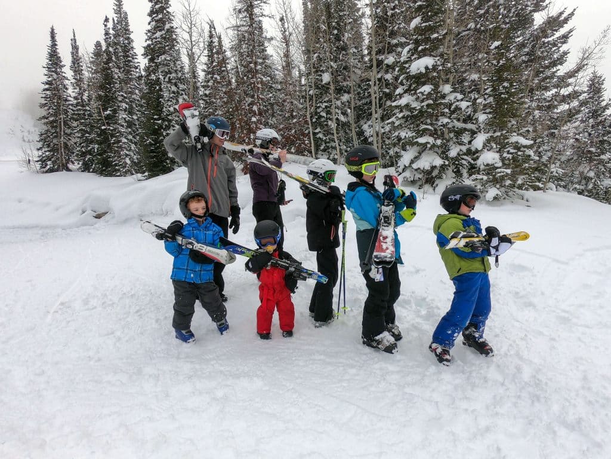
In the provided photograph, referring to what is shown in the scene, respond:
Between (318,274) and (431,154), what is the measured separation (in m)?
12.1

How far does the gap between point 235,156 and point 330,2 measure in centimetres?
1289

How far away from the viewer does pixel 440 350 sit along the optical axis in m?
3.08

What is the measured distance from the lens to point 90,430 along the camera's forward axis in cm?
224

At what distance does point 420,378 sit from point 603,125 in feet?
101

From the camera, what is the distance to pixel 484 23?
14.4m

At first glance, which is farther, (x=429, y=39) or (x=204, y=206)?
(x=429, y=39)

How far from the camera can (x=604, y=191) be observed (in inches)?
924

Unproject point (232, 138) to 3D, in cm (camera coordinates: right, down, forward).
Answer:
(-486, -605, 1928)

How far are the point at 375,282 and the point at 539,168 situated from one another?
17.0m

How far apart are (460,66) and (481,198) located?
8334 mm

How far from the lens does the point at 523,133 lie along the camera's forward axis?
15.6 m

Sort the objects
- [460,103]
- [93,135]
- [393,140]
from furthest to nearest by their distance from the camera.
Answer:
[93,135] > [393,140] > [460,103]

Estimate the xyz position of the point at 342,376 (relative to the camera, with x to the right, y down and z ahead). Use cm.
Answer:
(37, 147, 291)

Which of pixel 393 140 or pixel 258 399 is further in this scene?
pixel 393 140

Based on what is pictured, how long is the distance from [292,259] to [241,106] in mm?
17809

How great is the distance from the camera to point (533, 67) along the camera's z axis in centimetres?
1606

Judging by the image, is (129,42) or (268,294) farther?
(129,42)

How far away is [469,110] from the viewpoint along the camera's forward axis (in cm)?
1381

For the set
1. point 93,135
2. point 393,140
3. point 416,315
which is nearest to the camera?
point 416,315

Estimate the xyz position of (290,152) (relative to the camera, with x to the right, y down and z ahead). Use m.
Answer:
(-1.13, -5.75, 21.58)

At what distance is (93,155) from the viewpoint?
27.4 m

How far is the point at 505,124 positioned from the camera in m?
12.8
